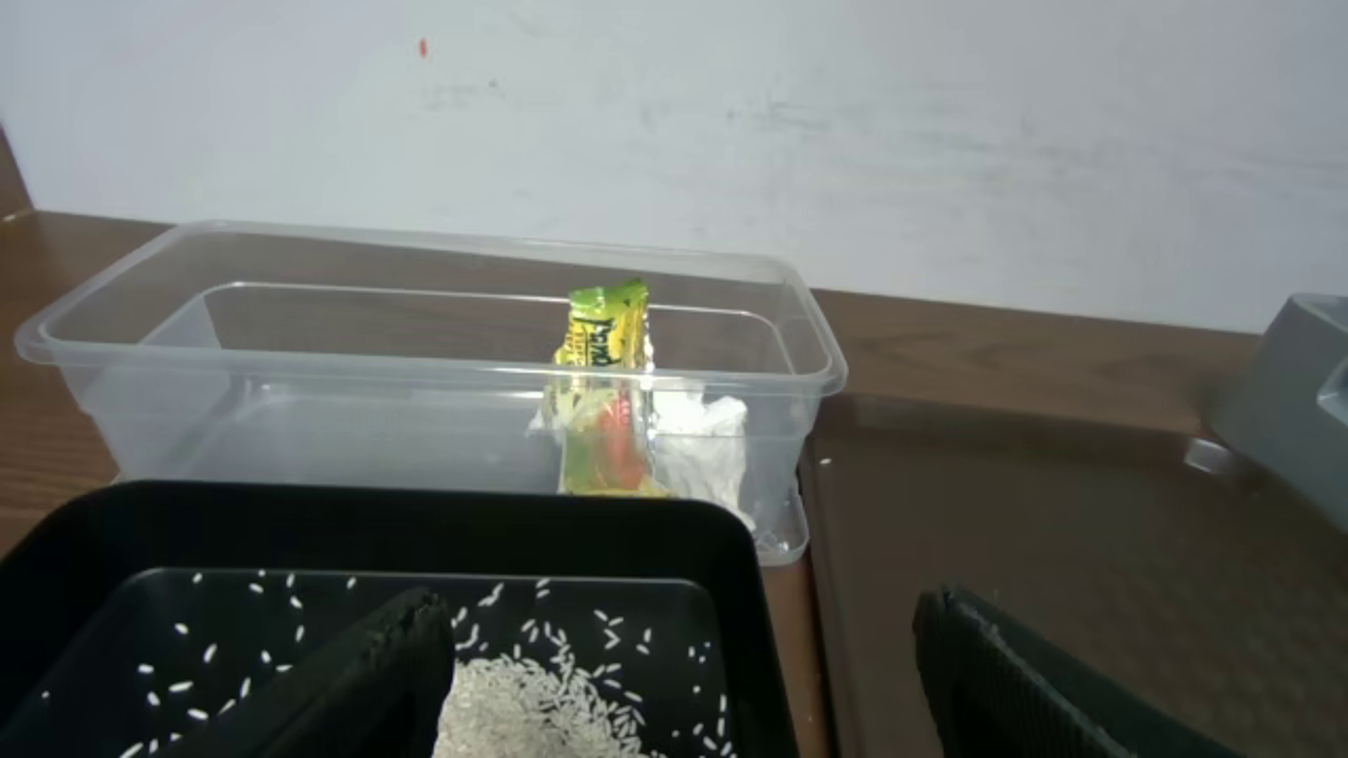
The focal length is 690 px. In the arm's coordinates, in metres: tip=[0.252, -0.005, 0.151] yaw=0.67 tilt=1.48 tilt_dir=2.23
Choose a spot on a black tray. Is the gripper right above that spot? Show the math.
Black tray: at (647, 561)
Spot straight below the gripper: below the picture
Offset right in the picture: about 0.004 m
Offset up in the picture: about 0.152 m
Picture right, in the arm's axes = (cos(yaw), sin(yaw)) = (cos(0.67), sin(0.67)) = (0.784, 0.621)
Picture up, in the arm's axes = (-sin(yaw), cos(yaw)) = (-0.621, 0.784)
Move = offset right * picture right + offset up * picture up = 0.004 * (0.784, 0.621) + 0.152 * (-0.621, 0.784) = (-0.091, 0.122) m
Target = tip + move = (0.252, -0.005) + (-0.091, 0.122) = (0.161, 0.117) m
Distance to move = sqrt((-0.091)^2 + 0.122^2) = 0.152 m
Lined up (within 0.02 m)? 0.152 >= 0.02, so no
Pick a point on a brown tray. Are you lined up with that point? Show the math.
Brown tray: at (1159, 556)
Spot straight below the gripper: below the picture
Offset right in the picture: about 0.272 m
Offset up in the picture: about 0.193 m
Picture right, in the arm's axes = (cos(yaw), sin(yaw)) = (cos(0.67), sin(0.67)) = (0.784, 0.621)
Picture up, in the arm's axes = (-sin(yaw), cos(yaw)) = (-0.621, 0.784)
Move = offset right * picture right + offset up * picture up = 0.272 * (0.784, 0.621) + 0.193 * (-0.621, 0.784) = (0.093, 0.320) m
Target = tip + move = (0.252, -0.005) + (0.093, 0.320) = (0.345, 0.315) m
Distance to move = sqrt(0.093^2 + 0.320^2) = 0.333 m
Lined up (within 0.02 m)? 0.333 >= 0.02, so no
